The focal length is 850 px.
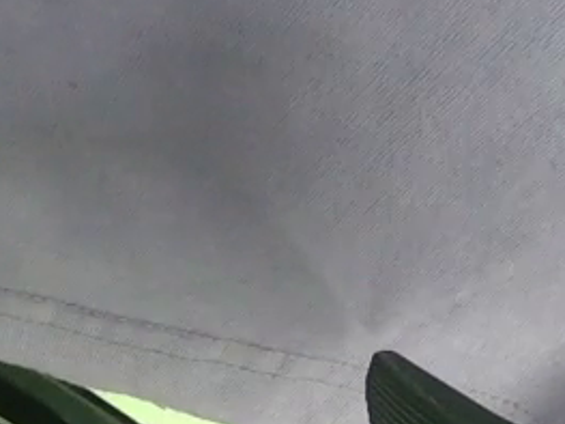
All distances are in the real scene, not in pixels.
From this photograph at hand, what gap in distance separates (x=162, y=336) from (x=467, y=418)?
0.072 meters

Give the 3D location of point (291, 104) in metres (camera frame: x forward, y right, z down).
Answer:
(0.130, 0.001, -0.016)

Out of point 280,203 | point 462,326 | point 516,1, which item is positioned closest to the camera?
point 516,1

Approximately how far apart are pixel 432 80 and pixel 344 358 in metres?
0.064

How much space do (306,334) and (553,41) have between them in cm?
7.0

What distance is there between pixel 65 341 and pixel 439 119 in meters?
0.084

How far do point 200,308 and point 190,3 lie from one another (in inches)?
2.46

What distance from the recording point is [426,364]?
0.558 feet

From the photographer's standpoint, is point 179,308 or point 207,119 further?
point 179,308

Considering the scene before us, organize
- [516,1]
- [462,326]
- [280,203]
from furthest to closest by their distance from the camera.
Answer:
[462,326] → [280,203] → [516,1]

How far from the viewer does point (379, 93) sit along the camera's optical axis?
0.424 ft

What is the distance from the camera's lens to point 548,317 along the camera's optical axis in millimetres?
162

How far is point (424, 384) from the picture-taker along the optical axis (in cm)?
12.4

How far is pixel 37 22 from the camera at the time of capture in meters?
0.119

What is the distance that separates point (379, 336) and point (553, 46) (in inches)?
2.54

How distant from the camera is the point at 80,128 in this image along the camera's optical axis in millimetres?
131

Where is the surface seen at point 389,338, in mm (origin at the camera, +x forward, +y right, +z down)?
(165, 20, 25)

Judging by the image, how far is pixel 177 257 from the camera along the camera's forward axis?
5.91 inches

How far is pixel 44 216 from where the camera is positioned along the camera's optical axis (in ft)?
0.469

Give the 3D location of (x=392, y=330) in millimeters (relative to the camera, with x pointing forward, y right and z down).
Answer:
(164, 21, 23)

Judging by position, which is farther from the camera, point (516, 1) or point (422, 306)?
point (422, 306)

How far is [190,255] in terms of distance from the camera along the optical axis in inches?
5.90

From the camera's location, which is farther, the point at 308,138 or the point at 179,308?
the point at 179,308
